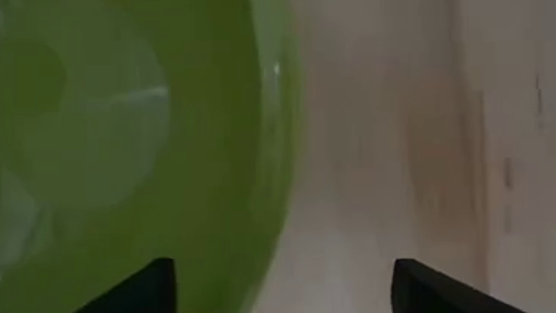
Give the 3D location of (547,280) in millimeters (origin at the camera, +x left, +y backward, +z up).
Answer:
(-90, -168, -42)

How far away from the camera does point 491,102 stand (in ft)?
0.538

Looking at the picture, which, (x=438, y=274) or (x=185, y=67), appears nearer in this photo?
(x=438, y=274)

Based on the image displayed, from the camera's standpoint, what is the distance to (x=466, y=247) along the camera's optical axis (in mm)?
171

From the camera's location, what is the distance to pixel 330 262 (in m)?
0.180

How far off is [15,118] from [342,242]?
0.133 metres

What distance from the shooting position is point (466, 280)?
172 mm

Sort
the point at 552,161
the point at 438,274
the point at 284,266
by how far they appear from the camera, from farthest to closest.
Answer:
the point at 284,266, the point at 552,161, the point at 438,274

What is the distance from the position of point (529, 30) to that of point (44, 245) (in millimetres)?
187

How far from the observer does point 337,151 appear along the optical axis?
17.4 cm

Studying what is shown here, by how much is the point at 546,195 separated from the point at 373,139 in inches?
2.26

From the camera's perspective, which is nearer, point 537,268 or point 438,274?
point 438,274

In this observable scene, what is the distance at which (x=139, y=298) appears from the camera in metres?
0.078

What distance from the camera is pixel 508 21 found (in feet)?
0.527

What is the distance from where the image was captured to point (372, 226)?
0.576ft

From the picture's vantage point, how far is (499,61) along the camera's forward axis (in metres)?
0.162

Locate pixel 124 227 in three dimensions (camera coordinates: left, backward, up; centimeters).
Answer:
(5.9, -18.2, -2.7)

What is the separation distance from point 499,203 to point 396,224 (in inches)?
1.32

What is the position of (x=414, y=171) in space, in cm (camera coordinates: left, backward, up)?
(-4.6, -17.1, -0.5)

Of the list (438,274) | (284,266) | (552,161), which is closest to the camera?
(438,274)

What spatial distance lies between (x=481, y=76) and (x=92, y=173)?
14.0 cm
